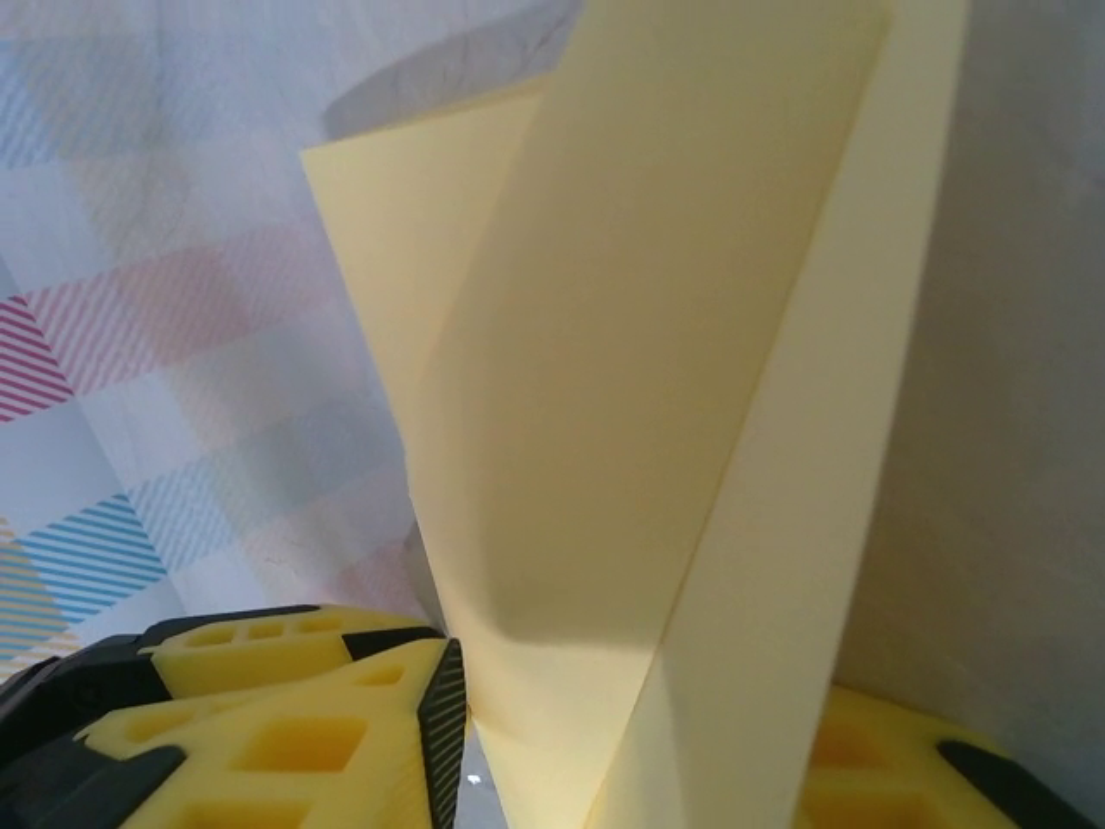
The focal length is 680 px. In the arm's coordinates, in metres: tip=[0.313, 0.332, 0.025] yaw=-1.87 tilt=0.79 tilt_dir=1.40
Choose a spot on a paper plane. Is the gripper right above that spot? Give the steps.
Paper plane: pixel (658, 346)
Where the gripper would land: (572, 658)
Error right in the image ≈ 0.010 m
Error up in the image ≈ 0.050 m
Image right, in the arm's axes = (cos(yaw), sin(yaw)) = (cos(-1.87), sin(-1.87)) = (-0.295, -0.956)
Image up, in the arm's axes = (-sin(yaw), cos(yaw)) = (0.956, -0.295)
Move = error right · image right + error up · image up = 0.010 · (-0.295, -0.956) + 0.050 · (0.956, -0.295) = (0.045, -0.024) m
New position = tip + move = (0.313, 0.332) + (0.045, -0.024) = (0.358, 0.308) m
Length of the move = √(0.045² + (-0.024)²) = 0.051 m
Lined up (within 0.02 m)? 0.051 ≥ 0.02, so no
